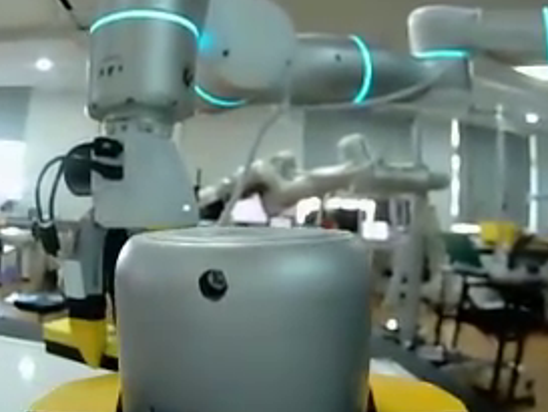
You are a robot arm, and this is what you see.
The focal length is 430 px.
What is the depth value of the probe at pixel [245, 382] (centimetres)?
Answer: 7 centimetres.
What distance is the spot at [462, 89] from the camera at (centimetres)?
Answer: 61 centimetres.
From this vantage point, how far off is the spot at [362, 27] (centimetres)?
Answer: 344 centimetres.
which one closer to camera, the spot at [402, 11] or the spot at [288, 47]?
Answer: The spot at [288, 47].
